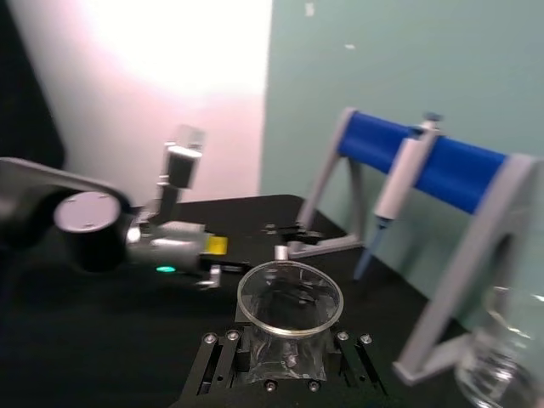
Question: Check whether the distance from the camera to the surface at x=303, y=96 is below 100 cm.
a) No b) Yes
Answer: b)

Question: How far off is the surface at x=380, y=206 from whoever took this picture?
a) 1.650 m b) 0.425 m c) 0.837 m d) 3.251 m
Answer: b)

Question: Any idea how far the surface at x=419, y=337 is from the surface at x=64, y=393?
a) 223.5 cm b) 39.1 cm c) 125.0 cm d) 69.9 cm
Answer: b)

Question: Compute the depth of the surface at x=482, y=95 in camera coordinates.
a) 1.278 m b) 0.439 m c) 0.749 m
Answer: b)

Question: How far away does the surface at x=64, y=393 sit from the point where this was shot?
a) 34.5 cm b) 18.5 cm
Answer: a)

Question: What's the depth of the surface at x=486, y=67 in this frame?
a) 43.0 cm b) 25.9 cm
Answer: a)

